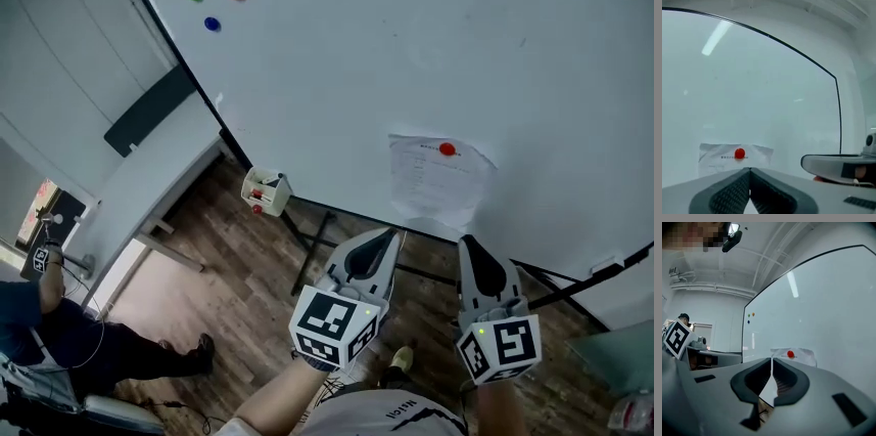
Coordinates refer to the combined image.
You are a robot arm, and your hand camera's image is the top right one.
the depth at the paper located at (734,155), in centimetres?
25.4 centimetres.
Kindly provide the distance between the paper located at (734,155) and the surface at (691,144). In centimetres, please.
11.3 centimetres.
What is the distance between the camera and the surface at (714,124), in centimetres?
23.9 centimetres.
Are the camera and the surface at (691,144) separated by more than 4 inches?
Yes.
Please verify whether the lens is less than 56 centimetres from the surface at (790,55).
Yes.
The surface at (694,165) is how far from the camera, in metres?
0.195 metres.
